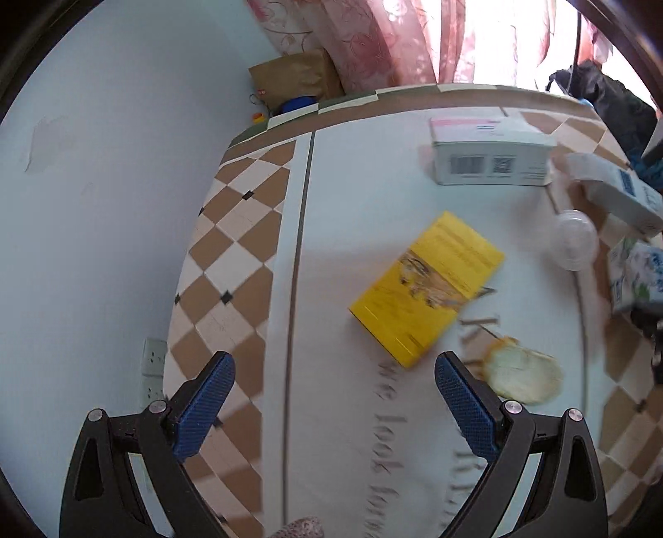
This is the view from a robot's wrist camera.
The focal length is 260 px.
### At which pixel can you see a diamond-check cloth, and how far away, in cm? Not visible? Then just say 'absent'.
(232, 248), 24.4 cm

### Where in the image do you see a brown paper bag, and how far from the camera (in cm)? Not visible? Then just say 'absent'.
(294, 74), 70.2 cm

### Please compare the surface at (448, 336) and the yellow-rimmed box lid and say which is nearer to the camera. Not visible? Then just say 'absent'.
absent

### Where in the image can you see a yellow box? Not visible? Then just say 'absent'.
(427, 289)

### What's the depth to the surface at (398, 139)?
About 21.7 cm

